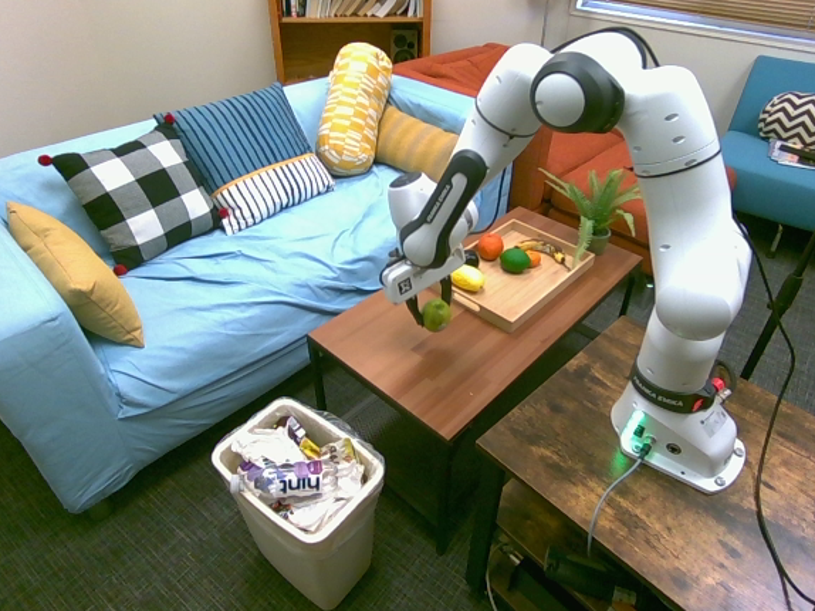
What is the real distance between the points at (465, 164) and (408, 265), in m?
0.324
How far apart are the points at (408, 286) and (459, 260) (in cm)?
13.7
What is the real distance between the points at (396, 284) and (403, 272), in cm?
3.0
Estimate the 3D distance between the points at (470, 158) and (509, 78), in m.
0.133
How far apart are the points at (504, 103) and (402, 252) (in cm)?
40.9
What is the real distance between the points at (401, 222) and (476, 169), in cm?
25.2
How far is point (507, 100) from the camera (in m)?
0.849
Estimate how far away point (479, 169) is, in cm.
90.4
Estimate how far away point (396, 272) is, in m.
1.158
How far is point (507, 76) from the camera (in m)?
0.838
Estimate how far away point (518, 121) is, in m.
0.865
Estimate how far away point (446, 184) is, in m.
0.936
